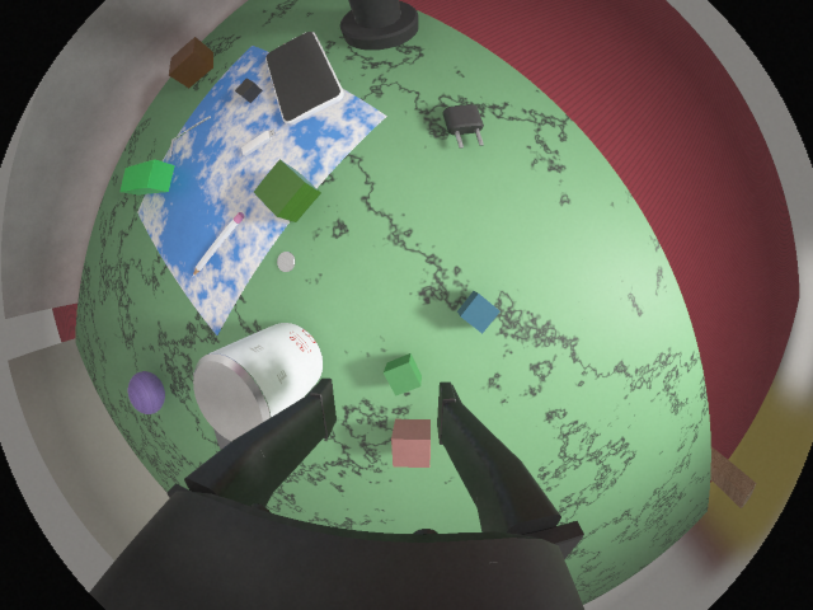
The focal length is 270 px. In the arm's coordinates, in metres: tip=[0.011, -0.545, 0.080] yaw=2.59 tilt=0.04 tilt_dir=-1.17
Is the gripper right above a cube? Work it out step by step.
Cube: pixel (403, 374)
Where the gripper would land: (403, 339)
Error right in the picture ≈ 0.001 m
Error up in the picture ≈ -0.024 m
Picture right, in the arm's axes = (cos(yaw), sin(yaw)) = (cos(2.59), sin(2.59)) = (-0.852, 0.524)
Picture up, in the arm's axes = (-sin(yaw), cos(yaw)) = (-0.524, -0.852)
Move = error right × picture right + error up × picture up = 0.001 × (-0.852, 0.524) + (-0.024) × (-0.524, -0.852) = (0.012, 0.021) m
Target = tip + move = (0.011, -0.545) + (0.012, 0.021) = (0.023, -0.524) m
Length of the move = √(0.012² + 0.021²) = 0.024 m
Lined up (within 0.02 m)? 0.024 ≥ 0.02, so no
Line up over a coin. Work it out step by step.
Coin: pixel (286, 262)
Where the gripper would land: (403, 339)
Error right in the picture ≈ -0.114 m
Error up in the picture ≈ 0.073 m
Picture right, in the arm's axes = (cos(yaw), sin(yaw)) = (cos(2.59), sin(2.59)) = (-0.852, 0.524)
Picture up, in the arm's axes = (-sin(yaw), cos(yaw)) = (-0.524, -0.852)
Move = error right × picture right + error up × picture up = -0.114 × (-0.852, 0.524) + 0.073 × (-0.524, -0.852) = (0.059, -0.122) m
Target = tip + move = (0.011, -0.545) + (0.059, -0.122) = (0.070, -0.667) m
Length of the move = √(0.059² + (-0.122)²) = 0.136 m
Lined up to begin with (within 0.02 m)? 0.136 ≥ 0.02, so no
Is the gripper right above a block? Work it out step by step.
Block: pixel (478, 311)
Where the gripper would land: (403, 339)
Error right in the picture ≈ 0.062 m
Error up in the picture ≈ 0.030 m
Picture right, in the arm's axes = (cos(yaw), sin(yaw)) = (cos(2.59), sin(2.59)) = (-0.852, 0.524)
Picture up, in the arm's axes = (-sin(yaw), cos(yaw)) = (-0.524, -0.852)
Move = error right × picture right + error up × picture up = 0.062 × (-0.852, 0.524) + 0.030 × (-0.524, -0.852) = (-0.069, 0.007) m
Target = tip + move = (0.011, -0.545) + (-0.069, 0.007) = (-0.058, -0.538) m
Length of the move = √((-0.069)² + 0.007²) = 0.069 m
Lined up (within 0.02 m)? 0.069 ≥ 0.02, so no
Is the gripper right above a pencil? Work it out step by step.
Pencil: pixel (219, 242)
Where the gripper would land: (403, 339)
Error right in the picture ≈ -0.200 m
Error up in the picture ≈ 0.100 m
Picture right, in the arm's axes = (cos(yaw), sin(yaw)) = (cos(2.59), sin(2.59)) = (-0.852, 0.524)
Picture up, in the arm's axes = (-sin(yaw), cos(yaw)) = (-0.524, -0.852)
Move = error right × picture right + error up × picture up = -0.200 × (-0.852, 0.524) + 0.100 × (-0.524, -0.852) = (0.118, -0.190) m
Target = tip + move = (0.011, -0.545) + (0.118, -0.190) = (0.129, -0.735) m
Length of the move = √(0.118² + (-0.190)²) = 0.224 m
Lined up (within 0.02 m)? 0.224 ≥ 0.02, so no
